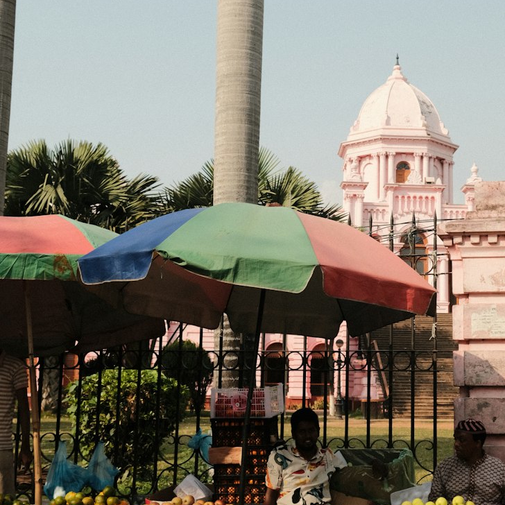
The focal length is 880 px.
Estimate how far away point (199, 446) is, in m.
7.62
